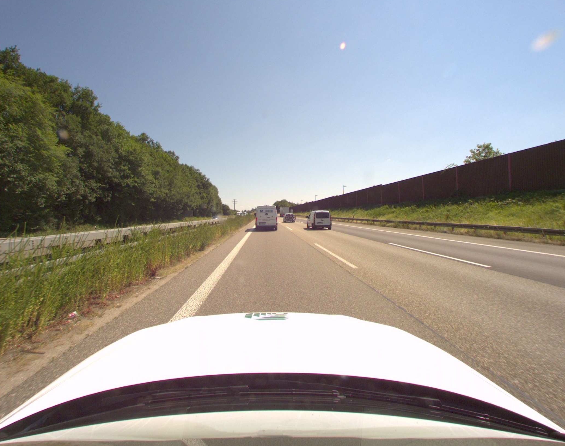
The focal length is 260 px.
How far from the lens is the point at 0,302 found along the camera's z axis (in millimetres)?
2756

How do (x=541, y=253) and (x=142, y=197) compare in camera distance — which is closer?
(x=541, y=253)

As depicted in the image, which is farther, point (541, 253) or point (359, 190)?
point (359, 190)

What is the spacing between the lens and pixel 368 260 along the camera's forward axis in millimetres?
8714

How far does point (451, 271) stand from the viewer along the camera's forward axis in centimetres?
716

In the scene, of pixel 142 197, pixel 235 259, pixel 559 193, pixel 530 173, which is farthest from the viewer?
pixel 142 197

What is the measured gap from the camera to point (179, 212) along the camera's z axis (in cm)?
7703

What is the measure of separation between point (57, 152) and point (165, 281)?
103 ft

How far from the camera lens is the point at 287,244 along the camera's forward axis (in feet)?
42.5

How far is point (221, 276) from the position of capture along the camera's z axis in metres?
6.54

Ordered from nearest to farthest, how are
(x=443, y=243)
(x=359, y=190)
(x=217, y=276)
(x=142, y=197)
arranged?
(x=217, y=276) < (x=443, y=243) < (x=142, y=197) < (x=359, y=190)

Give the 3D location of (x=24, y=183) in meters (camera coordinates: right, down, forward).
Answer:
(-24.44, -3.65, 22.98)

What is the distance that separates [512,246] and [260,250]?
10717 mm

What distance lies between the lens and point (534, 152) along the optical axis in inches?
872

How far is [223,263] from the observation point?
811cm

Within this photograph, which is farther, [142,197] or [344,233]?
[142,197]

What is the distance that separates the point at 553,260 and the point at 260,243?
10528mm

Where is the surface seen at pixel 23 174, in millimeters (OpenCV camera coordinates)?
(-23688, -4350, 22162)

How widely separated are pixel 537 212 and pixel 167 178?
62.6m

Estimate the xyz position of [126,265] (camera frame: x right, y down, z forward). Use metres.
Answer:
(-3.37, 0.90, 5.47)

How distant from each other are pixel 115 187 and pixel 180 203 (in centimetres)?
2460

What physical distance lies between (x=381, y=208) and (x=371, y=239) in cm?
2806

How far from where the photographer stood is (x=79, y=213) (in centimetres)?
3579
